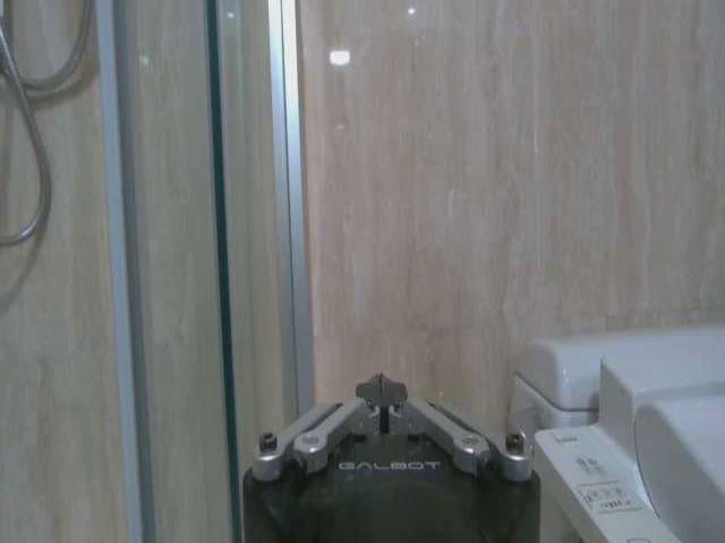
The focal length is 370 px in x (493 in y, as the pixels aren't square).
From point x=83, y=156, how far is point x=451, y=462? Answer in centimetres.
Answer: 77 cm
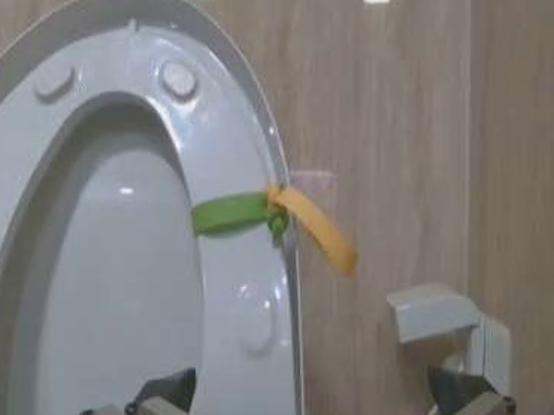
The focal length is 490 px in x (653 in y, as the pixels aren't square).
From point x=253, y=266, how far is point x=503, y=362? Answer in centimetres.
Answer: 37 cm
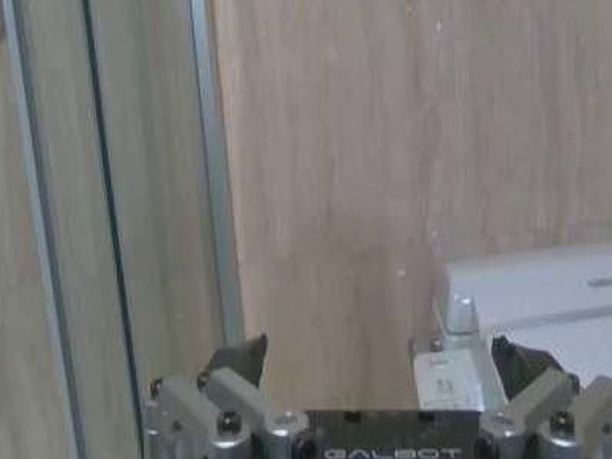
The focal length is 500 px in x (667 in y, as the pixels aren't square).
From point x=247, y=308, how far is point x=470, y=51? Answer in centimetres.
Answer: 56 cm
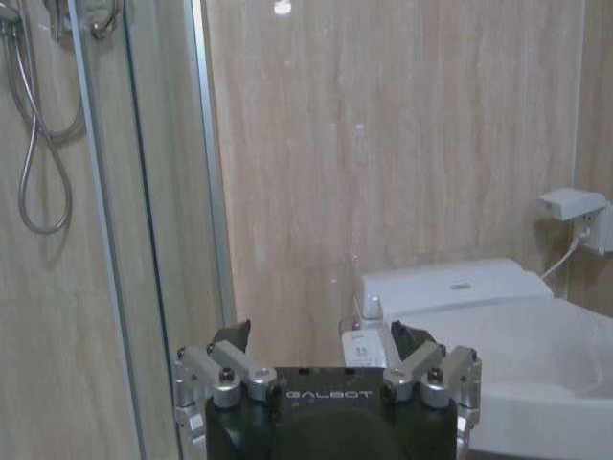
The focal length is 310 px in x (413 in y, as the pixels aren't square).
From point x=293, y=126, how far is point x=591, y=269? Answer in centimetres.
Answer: 92 cm
